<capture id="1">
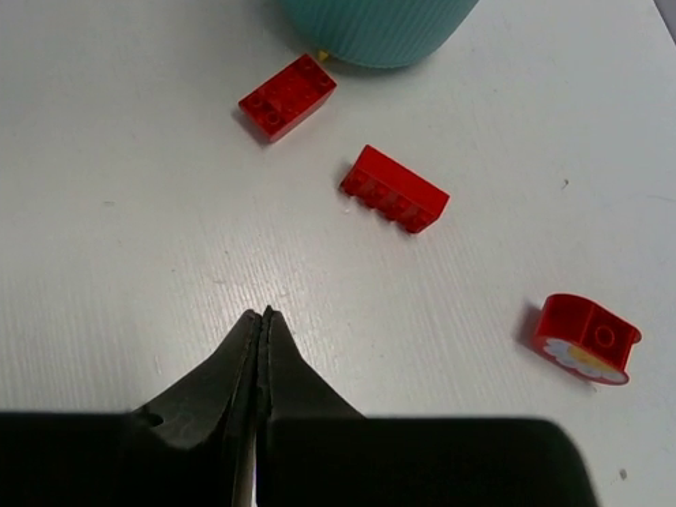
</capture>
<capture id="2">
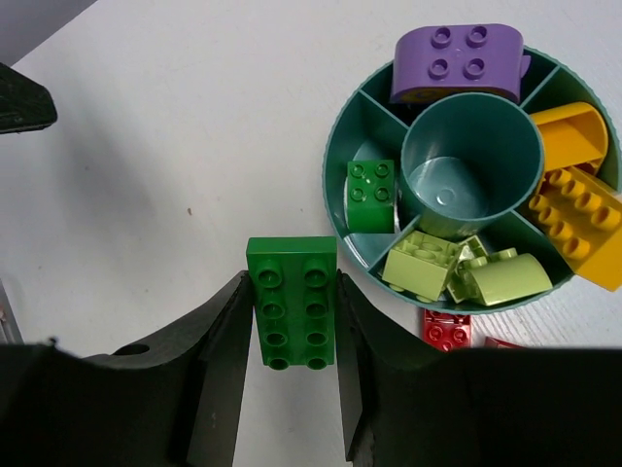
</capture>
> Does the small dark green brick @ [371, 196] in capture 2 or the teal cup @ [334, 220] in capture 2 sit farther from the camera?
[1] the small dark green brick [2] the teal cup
1
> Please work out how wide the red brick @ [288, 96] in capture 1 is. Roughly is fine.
3 cm
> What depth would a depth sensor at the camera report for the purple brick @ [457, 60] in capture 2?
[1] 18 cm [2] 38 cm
1
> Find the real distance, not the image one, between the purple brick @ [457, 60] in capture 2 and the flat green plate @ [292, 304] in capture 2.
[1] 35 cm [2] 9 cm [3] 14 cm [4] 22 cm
3
